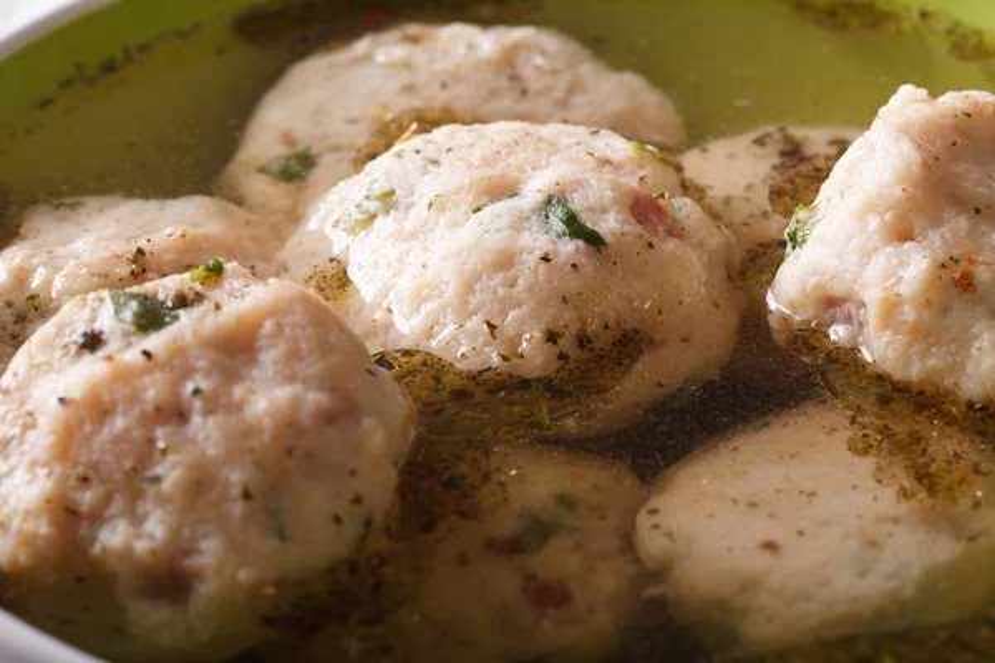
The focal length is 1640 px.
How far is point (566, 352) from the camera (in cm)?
15.9
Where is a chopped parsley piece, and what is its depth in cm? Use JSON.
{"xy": [141, 310], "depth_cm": 14.4}
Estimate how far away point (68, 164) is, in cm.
19.1
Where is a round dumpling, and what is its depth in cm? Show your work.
Location: (425, 96)
Opposite edges: (242, 140), (640, 77)
Apparent size = sqrt((640 - 242)^2 + (140 - 77)^2) = 403 px
Physical size ≈ 4.9 cm
Depth = focal length * physical size / apparent size = 1640 * 4.9 / 403 = 19.9 cm
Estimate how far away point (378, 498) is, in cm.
14.0
